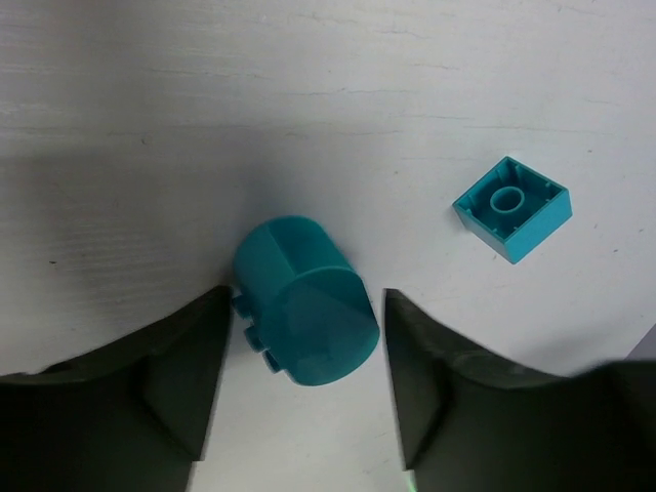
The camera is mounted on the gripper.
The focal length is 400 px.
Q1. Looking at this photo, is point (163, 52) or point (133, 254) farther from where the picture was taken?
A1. point (133, 254)

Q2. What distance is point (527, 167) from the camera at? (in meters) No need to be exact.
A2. about 0.16 m

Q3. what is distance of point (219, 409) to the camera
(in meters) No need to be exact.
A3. about 0.19 m

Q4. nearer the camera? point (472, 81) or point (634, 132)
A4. point (472, 81)

